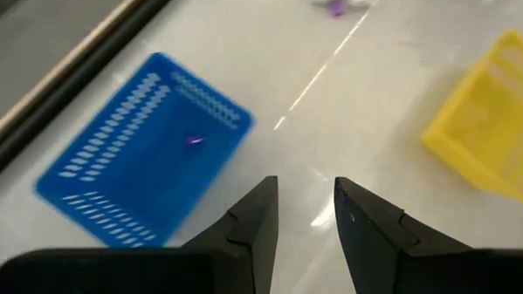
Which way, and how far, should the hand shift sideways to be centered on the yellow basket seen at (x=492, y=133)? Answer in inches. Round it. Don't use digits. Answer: right: nine inches
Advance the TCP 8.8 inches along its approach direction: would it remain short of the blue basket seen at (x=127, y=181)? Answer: no
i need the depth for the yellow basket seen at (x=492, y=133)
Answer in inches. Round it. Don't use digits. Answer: thirteen inches
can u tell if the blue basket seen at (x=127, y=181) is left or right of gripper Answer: left
